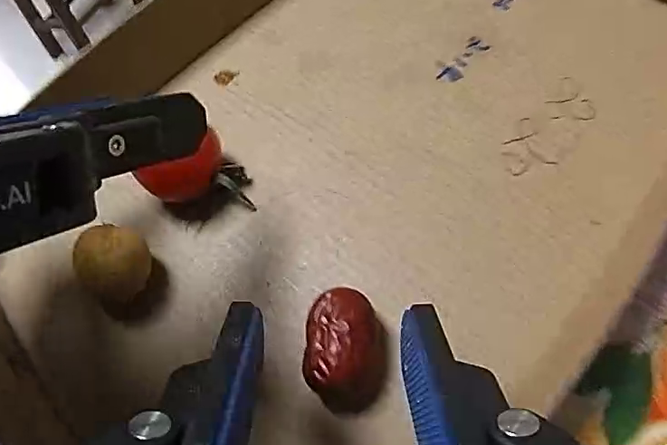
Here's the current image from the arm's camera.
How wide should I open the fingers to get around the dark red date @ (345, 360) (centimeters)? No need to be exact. 2 cm
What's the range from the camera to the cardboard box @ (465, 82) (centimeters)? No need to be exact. 21 cm
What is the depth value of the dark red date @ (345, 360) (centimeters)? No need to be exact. 14 cm
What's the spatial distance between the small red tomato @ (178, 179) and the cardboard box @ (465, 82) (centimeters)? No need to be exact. 11 cm
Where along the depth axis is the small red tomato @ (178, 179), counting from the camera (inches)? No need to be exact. 7 in
